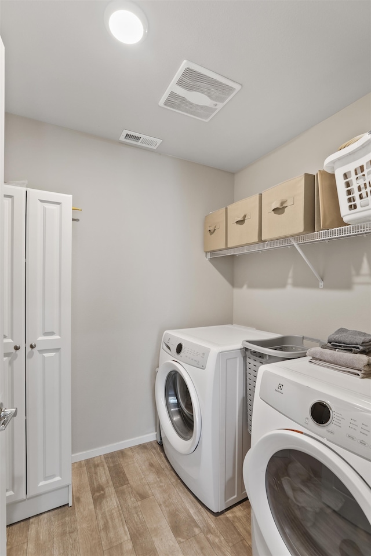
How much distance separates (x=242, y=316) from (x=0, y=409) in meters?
2.10

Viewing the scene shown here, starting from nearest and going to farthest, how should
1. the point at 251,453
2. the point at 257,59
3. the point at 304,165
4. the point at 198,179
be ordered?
the point at 251,453, the point at 257,59, the point at 304,165, the point at 198,179

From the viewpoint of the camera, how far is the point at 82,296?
2.08 metres

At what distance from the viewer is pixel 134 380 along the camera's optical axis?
228 centimetres

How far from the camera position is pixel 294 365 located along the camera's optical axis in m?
1.23

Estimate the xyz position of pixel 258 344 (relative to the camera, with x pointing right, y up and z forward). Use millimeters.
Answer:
(462, -422, 1761)

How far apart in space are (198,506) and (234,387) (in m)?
0.74

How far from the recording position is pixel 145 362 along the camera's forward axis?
7.62 ft

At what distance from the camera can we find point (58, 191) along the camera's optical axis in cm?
201

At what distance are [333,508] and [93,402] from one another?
1682 mm

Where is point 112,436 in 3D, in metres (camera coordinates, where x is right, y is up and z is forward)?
(-0.57, -1.25, 2.19)

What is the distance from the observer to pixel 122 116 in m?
1.87

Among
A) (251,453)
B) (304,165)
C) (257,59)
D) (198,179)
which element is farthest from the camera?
(198,179)

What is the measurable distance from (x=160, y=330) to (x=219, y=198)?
4.49ft

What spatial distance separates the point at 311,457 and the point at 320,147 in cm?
182

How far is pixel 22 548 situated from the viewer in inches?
54.2

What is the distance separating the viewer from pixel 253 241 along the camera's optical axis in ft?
6.47

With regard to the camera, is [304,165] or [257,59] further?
[304,165]

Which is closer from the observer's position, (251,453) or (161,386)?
(251,453)

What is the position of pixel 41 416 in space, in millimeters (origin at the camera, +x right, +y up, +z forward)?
(-812, -780, 1576)

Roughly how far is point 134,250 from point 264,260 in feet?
3.59

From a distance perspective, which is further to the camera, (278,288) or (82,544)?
(278,288)

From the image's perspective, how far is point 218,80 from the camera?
1.52 metres
